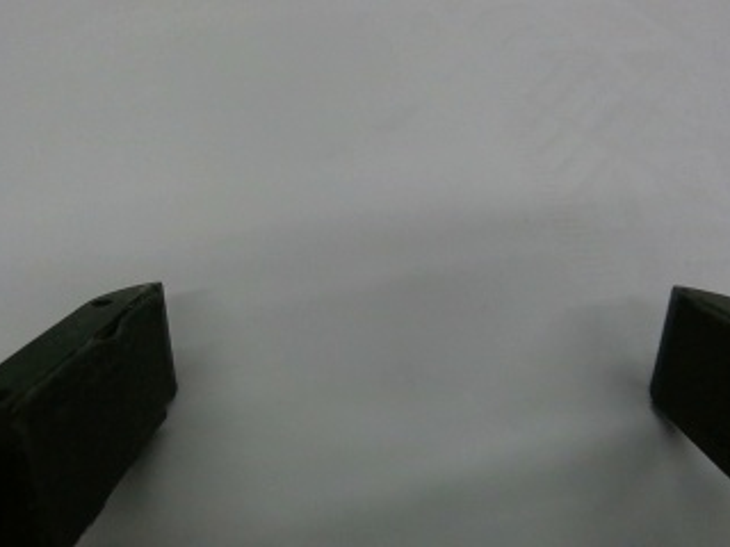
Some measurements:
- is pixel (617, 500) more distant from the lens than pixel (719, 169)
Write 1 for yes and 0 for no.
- 0
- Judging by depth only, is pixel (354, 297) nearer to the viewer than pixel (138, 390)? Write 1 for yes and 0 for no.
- 0
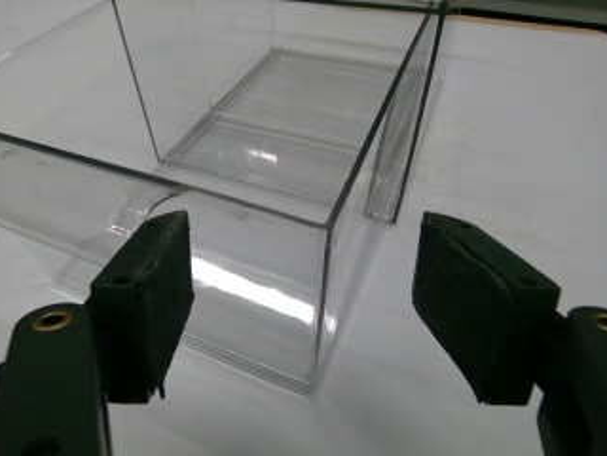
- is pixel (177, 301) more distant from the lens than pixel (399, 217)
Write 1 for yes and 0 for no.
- 0
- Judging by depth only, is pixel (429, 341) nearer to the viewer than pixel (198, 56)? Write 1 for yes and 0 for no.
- 1
